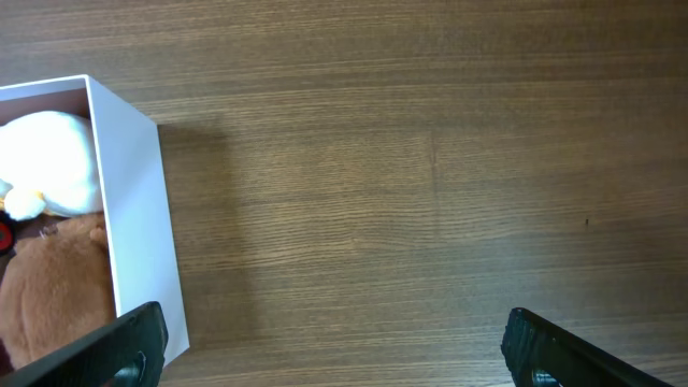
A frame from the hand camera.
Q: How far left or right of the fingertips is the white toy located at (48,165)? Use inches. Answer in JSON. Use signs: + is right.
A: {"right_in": -7.3}
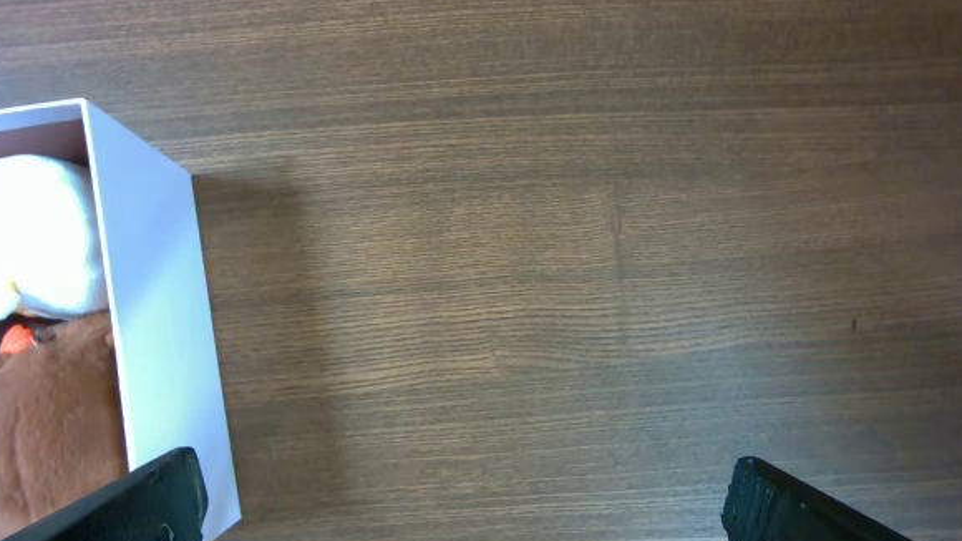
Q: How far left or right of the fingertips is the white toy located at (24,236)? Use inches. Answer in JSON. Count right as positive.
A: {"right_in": -7.3}
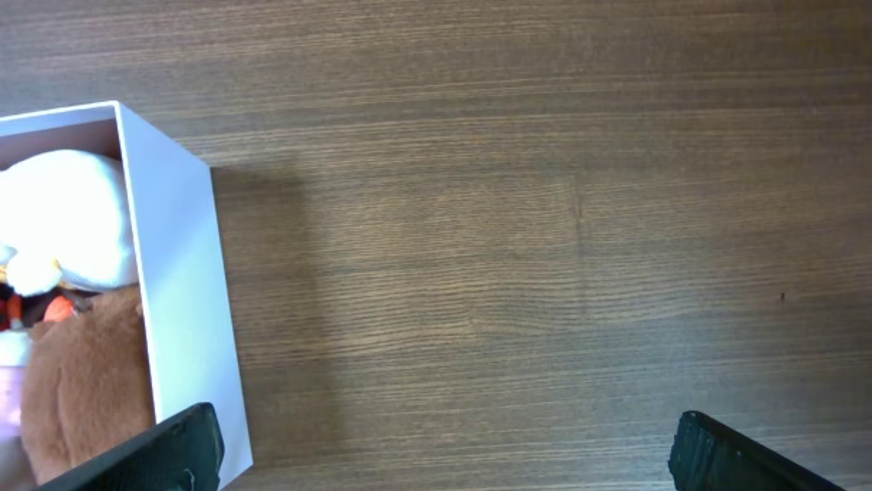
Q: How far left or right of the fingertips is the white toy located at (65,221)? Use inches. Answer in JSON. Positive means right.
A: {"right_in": -7.3}
